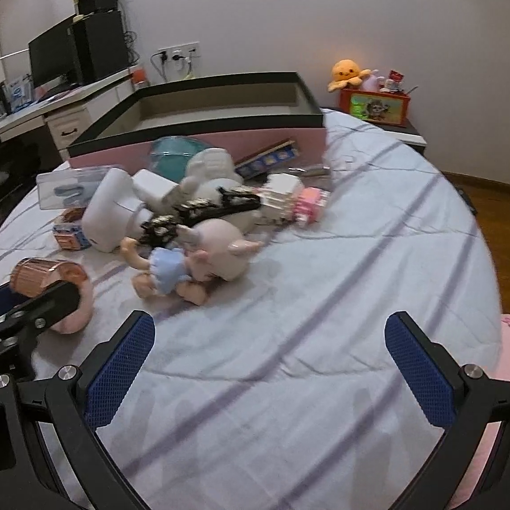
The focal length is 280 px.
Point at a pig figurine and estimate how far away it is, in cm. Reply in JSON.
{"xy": [215, 249], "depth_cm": 15.6}
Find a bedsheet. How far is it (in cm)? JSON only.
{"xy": [267, 396], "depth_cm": 11.9}
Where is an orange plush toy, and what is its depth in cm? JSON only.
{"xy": [346, 72], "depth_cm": 105.0}
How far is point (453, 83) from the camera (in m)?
1.090
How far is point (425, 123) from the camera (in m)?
1.296
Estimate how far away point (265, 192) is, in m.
0.206
